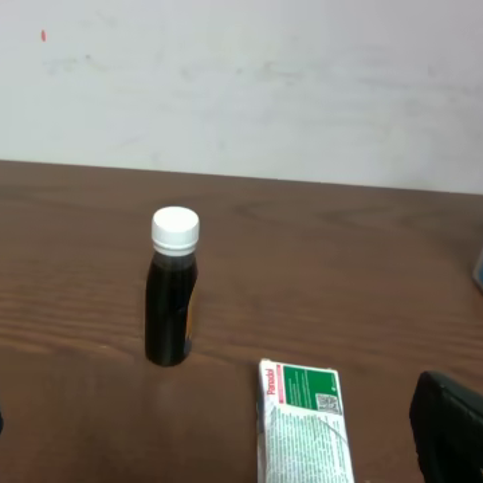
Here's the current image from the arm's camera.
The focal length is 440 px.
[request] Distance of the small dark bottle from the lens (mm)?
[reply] The distance from the camera to the small dark bottle comes out to 280 mm.
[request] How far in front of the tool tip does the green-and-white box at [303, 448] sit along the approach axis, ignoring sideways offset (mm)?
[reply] In the pointing direction, the distance still to close between the jaws and the green-and-white box is 90 mm.
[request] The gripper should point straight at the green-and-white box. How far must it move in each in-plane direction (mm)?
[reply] To point right at the green-and-white box, I need to shift 59 mm to the right and 130 mm down.
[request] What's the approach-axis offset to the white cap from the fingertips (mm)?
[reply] The forward distance from the fingertips along the gripper's pointing direction to the white cap is 179 mm.
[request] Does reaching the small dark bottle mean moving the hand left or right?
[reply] In the photo, the small dark bottle is found to the left of the gripper.
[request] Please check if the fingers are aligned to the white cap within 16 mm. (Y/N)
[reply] N
